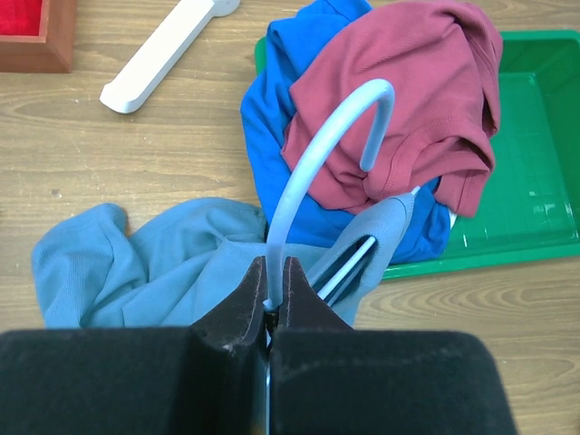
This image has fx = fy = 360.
1. checking depth order, the spot at pixel (362, 360) or the spot at pixel (200, 74) nearer the camera?
The spot at pixel (362, 360).
2. Kindly provide the distance between the spot at pixel (362, 360) and the spot at pixel (494, 147). (in inches)
18.2 in.
3. How far is the spot at pixel (443, 321) from where the picture was taken (inches)?
14.7 in.
4. What distance is the spot at pixel (405, 14) from the camera at (inches)?
11.9 in.
5. The spot at pixel (25, 82) — depth (inches)?
14.5 in.
